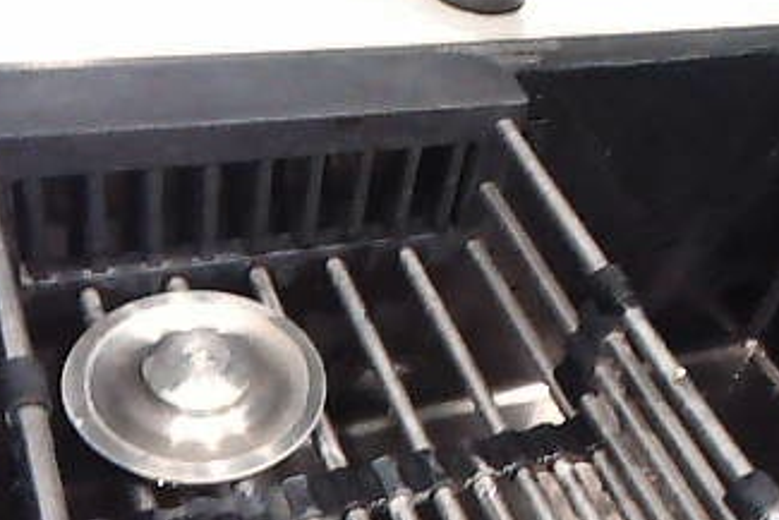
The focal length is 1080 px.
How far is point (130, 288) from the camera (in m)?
0.41
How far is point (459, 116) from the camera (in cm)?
41.9
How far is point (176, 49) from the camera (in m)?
0.41
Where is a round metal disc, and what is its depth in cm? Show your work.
Position in the image: (190, 387)
Endpoints: (63, 387), (324, 387)
Apparent size = 324 − 63 = 261 px
Actual size ≈ 8.5 cm
Distance = focal length × actual size ÷ apparent size = 1080 × 8.5 ÷ 261 = 35.2 cm
